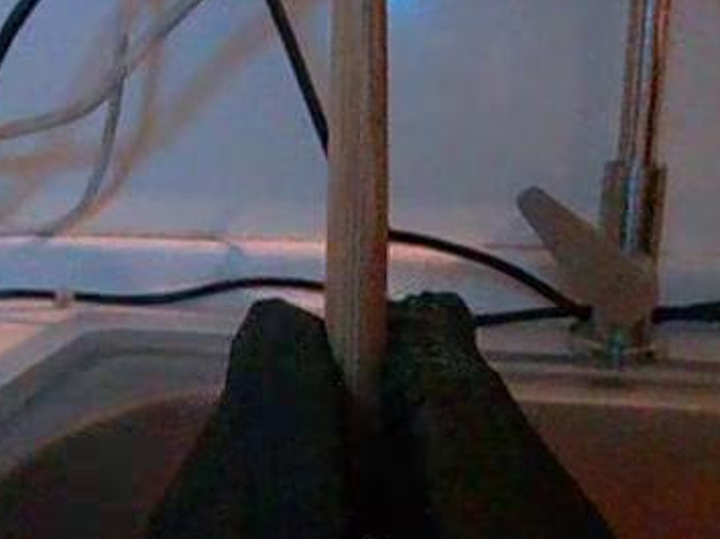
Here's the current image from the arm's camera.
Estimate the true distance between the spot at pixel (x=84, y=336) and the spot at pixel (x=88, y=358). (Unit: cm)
3.0
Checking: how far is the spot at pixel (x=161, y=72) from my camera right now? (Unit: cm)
44.1
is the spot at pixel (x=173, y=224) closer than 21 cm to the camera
No
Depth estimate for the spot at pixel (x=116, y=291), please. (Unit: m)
0.461
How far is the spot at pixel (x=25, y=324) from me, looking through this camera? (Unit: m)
0.425
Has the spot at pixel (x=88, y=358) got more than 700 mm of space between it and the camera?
No
